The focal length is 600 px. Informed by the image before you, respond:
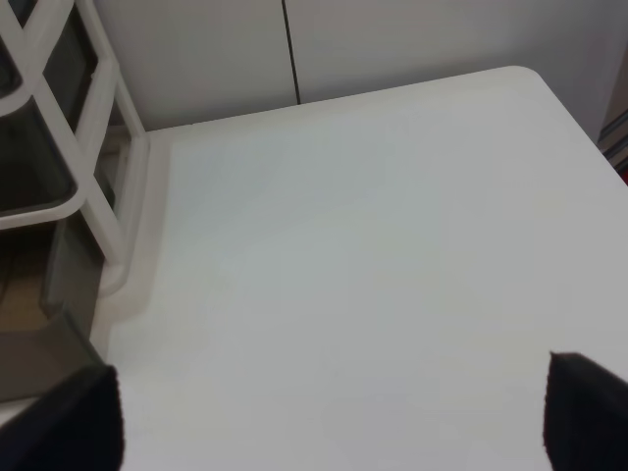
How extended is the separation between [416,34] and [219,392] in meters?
0.444

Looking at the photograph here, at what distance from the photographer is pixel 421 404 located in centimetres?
39.8

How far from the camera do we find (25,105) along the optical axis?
38.4 centimetres

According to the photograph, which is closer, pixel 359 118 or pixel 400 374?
pixel 400 374

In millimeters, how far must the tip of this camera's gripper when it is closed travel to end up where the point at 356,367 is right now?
311

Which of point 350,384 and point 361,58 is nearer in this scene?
point 350,384

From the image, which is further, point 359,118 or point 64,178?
point 359,118

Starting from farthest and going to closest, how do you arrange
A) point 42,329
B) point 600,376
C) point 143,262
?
point 143,262, point 42,329, point 600,376

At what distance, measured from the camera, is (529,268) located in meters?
0.468

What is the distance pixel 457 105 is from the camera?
631 mm

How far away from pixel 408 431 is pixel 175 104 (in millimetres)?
461

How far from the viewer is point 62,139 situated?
41.8cm

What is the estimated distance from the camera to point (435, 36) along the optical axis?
2.177ft

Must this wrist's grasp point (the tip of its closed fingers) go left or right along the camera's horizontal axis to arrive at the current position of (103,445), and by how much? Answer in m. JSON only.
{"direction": "left", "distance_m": 0.042}

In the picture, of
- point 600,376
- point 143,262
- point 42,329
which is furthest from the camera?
point 143,262

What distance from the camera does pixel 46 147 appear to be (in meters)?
0.405

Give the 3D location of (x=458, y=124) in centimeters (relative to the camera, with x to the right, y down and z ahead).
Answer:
(14.4, -11.4, 60.9)

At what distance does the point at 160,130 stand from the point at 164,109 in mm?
37

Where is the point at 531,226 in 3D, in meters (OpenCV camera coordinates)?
(0.179, -0.009, 0.500)

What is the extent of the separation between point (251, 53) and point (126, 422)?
16.03 inches

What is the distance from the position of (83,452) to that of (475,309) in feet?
1.243

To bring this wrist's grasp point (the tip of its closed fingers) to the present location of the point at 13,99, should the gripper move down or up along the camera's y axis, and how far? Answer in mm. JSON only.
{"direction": "up", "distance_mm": 115}

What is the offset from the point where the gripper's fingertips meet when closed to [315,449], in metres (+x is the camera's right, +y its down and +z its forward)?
(-0.003, 0.107, 0.264)

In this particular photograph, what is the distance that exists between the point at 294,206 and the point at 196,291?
0.122 m

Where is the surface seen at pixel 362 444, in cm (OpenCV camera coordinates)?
(2.9, 13.3, 38.3)

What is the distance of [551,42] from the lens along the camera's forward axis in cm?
68.7

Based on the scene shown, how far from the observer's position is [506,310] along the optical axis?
0.443 meters
